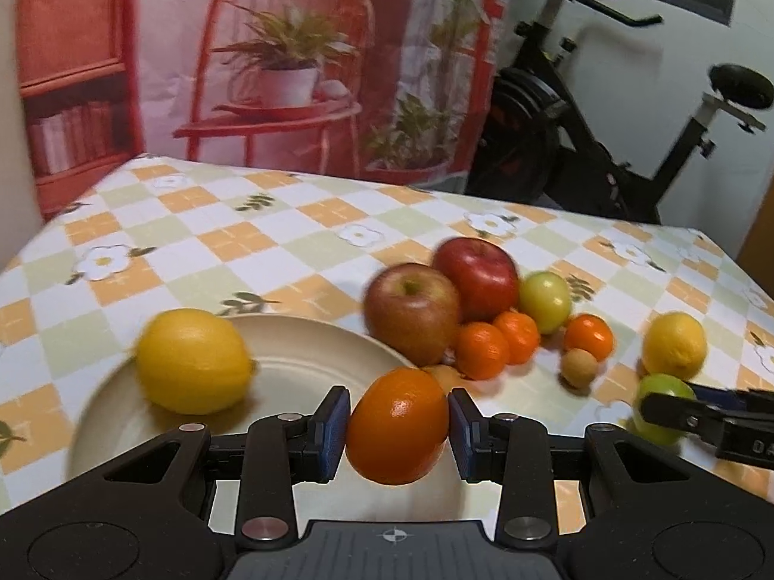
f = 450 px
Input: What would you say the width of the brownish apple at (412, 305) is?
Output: about 6.4 cm
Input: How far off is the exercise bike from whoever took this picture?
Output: about 146.3 cm
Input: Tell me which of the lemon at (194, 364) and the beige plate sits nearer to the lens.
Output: the lemon
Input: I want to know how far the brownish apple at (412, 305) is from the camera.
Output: about 27.3 cm
